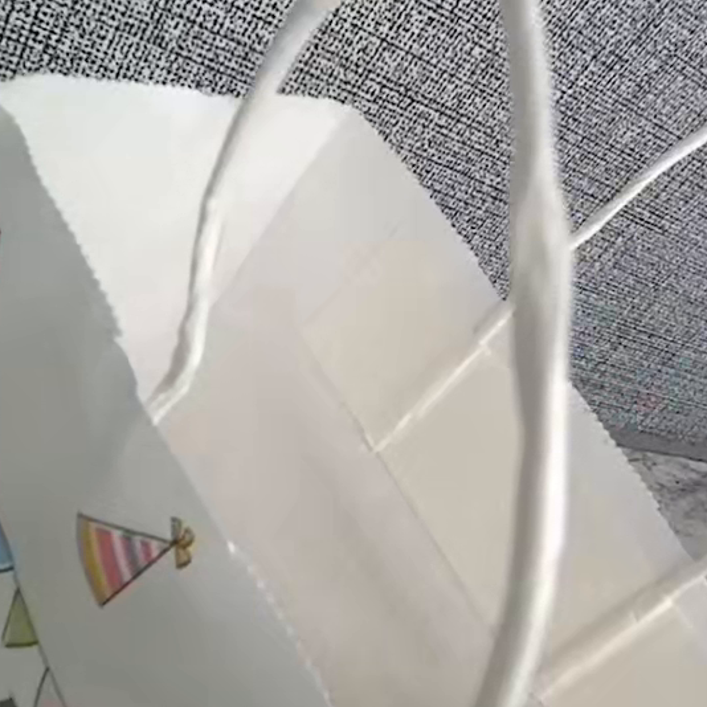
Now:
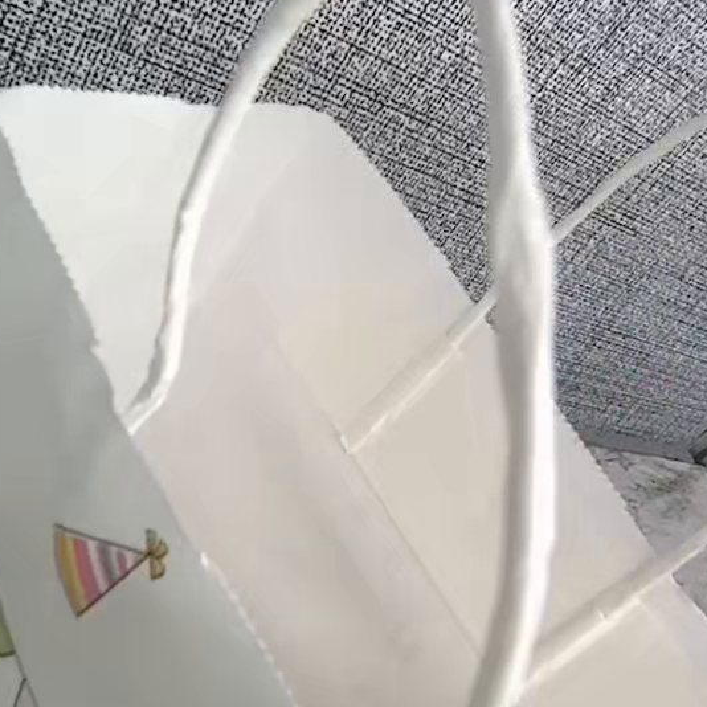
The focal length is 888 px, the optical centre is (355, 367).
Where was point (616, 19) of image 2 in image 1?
[649, 15]
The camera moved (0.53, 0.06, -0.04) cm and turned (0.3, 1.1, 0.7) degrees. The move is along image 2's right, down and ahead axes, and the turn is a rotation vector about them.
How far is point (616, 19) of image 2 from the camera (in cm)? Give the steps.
Same point in image 1: (649, 15)
Lens distortion: small, but non-square pixels can throw off triangulation
Depth ≈ 51.9 cm
